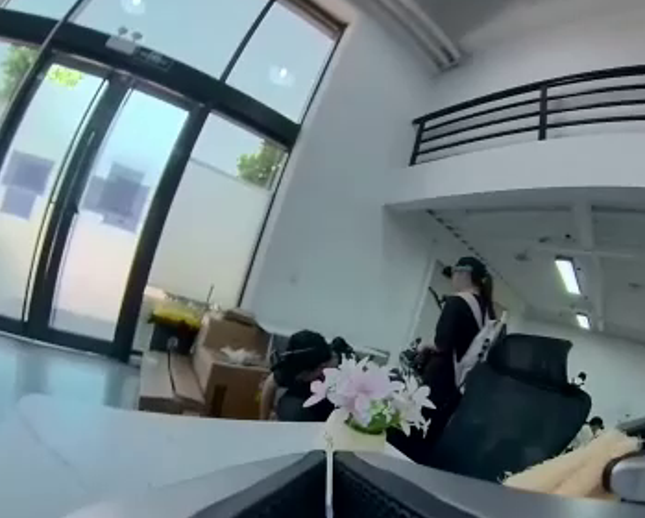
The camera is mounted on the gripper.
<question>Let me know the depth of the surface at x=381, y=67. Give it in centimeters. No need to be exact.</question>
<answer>325 cm</answer>
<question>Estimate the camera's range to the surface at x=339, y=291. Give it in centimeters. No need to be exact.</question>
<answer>295 cm</answer>
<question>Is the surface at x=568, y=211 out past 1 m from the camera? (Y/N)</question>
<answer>Y</answer>
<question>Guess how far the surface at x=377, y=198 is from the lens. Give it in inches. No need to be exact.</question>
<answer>126 in</answer>
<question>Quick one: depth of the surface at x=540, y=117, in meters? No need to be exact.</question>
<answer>2.11 m</answer>
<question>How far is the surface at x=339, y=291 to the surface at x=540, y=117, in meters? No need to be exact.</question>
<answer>2.61 m</answer>
